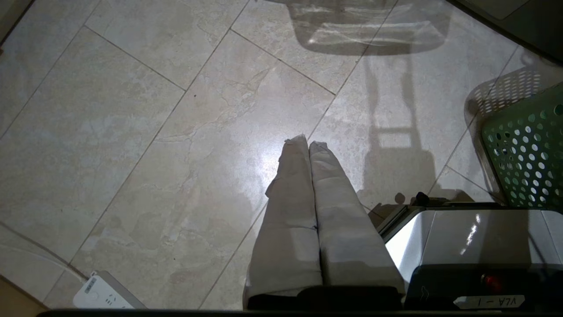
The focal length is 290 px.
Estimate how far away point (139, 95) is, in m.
0.757
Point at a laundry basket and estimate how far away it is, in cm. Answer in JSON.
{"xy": [522, 130], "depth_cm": 60.6}
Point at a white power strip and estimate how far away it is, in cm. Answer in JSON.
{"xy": [102, 294], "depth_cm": 71.2}
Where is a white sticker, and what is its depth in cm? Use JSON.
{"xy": [503, 300], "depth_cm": 48.1}
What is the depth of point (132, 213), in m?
0.740
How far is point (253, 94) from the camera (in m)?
0.758
